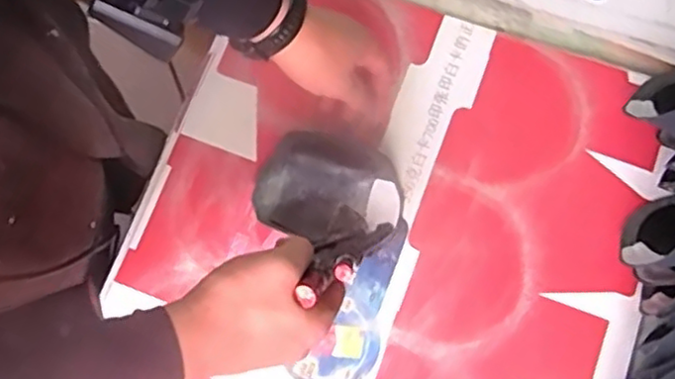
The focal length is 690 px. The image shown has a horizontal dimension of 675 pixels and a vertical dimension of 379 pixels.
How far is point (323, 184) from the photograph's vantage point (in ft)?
2.123

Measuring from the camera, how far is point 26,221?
17.33 inches

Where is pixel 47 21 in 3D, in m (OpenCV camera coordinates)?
(-0.222, -0.128, 0.515)

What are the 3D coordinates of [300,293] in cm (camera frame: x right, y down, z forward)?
(-2.3, 6.4, 42.1)

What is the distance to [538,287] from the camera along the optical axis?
0.642m

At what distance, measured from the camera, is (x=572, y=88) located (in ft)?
2.227

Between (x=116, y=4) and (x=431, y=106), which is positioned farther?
(x=431, y=106)

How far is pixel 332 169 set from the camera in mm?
632

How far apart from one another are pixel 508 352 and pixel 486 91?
251 millimetres

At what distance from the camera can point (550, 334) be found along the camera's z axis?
2.080 feet

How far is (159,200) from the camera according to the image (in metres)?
0.653

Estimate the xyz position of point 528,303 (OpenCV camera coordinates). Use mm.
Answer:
(175, 105, 641)

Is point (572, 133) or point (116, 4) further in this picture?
point (572, 133)

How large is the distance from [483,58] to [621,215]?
0.650ft

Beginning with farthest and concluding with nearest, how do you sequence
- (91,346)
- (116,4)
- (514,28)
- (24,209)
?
(514,28)
(116,4)
(24,209)
(91,346)

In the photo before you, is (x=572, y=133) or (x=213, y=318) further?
(x=572, y=133)

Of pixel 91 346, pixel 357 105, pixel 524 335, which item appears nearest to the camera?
pixel 91 346

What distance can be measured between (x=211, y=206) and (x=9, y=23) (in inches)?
10.02

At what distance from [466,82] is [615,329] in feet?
0.877

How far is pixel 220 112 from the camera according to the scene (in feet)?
2.216

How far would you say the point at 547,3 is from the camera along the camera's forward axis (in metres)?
0.703

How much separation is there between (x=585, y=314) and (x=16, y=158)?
493 millimetres

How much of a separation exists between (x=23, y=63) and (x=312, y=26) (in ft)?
0.670
